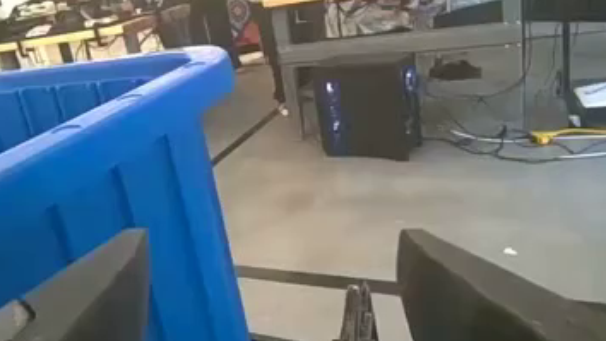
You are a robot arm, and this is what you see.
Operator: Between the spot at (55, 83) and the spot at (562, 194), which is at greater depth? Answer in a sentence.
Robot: It's the spot at (562, 194).
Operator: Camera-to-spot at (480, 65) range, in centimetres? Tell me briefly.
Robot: Depth: 312 centimetres.
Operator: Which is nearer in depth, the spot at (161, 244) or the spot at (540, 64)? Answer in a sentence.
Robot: It looks like the spot at (161, 244) is nearer.
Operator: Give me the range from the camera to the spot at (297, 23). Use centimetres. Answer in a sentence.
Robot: I'd say 319 centimetres.
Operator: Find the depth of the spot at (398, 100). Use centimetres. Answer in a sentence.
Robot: The depth is 273 centimetres.
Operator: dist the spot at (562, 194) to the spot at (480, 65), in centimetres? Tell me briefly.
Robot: Straight line: 106 centimetres.
